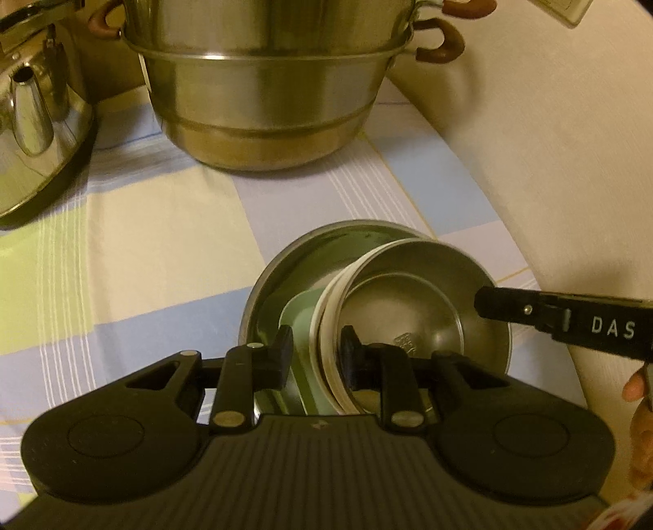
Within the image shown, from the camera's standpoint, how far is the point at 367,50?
0.627 ft

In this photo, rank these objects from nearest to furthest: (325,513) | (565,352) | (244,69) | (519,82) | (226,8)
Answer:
(325,513) < (226,8) < (244,69) < (519,82) < (565,352)

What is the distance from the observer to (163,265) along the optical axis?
0.803 ft

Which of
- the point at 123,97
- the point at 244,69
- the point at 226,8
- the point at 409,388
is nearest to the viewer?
the point at 409,388

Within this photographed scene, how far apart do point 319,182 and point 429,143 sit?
0.181 metres

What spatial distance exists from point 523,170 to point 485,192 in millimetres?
71

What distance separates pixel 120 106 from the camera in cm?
31.9

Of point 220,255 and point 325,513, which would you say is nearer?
point 325,513

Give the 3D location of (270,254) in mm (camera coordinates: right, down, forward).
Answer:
(-43, -3, 268)

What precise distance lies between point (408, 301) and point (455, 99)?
32.1cm

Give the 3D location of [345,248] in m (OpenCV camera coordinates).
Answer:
(0.022, -0.008, 0.250)

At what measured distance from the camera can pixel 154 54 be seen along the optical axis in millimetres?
166

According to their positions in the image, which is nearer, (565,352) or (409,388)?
(409,388)

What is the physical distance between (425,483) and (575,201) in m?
0.343

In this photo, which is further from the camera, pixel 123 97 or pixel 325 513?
pixel 123 97

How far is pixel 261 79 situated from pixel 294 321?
7.31 inches

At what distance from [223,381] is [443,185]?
345 millimetres

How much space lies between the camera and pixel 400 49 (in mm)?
205

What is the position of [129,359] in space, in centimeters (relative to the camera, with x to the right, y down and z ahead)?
(-15.5, 8.3, 20.5)

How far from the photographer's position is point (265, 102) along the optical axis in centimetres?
21.0

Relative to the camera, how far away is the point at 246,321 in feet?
0.669

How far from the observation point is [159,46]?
165 mm

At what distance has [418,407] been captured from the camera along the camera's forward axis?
0.064m
